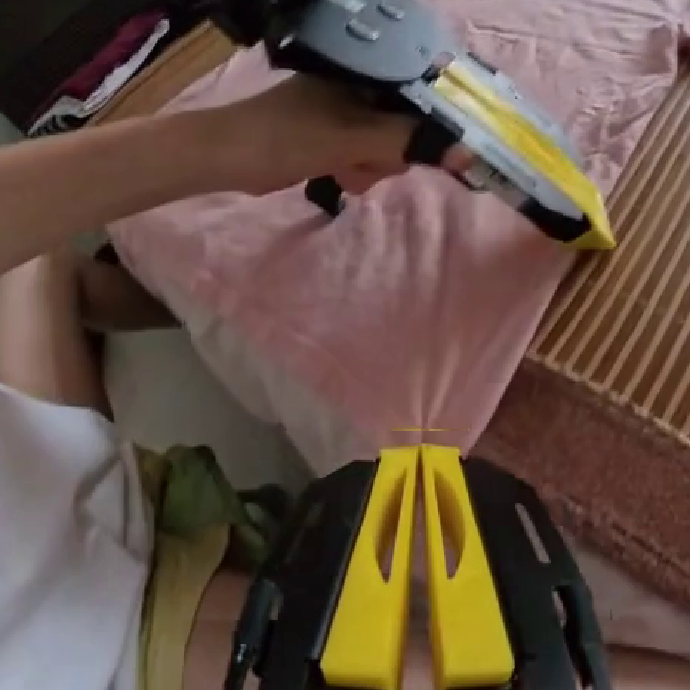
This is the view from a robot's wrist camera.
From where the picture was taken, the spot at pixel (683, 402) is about 0.202 m away.
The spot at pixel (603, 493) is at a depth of 0.197 m.
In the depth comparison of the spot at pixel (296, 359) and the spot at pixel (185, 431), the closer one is the spot at pixel (296, 359).
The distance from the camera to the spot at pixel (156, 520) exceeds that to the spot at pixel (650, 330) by 0.392 m.
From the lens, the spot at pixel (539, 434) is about 0.232 m away.
